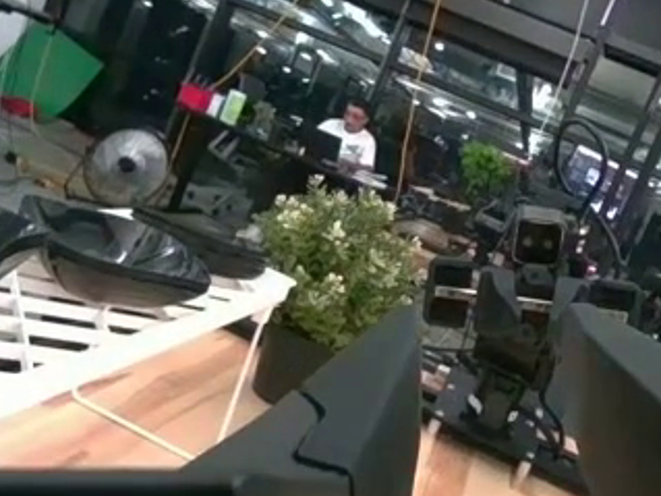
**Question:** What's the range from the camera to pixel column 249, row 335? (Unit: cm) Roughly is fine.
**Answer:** 84 cm.

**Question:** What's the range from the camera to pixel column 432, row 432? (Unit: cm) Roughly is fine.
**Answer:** 75 cm.

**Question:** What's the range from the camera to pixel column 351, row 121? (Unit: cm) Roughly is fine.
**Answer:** 481 cm.

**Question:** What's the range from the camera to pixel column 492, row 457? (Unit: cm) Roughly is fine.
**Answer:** 74 cm.

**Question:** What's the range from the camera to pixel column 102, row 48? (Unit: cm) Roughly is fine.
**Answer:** 513 cm.

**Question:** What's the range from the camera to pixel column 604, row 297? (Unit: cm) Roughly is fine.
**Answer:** 57 cm.

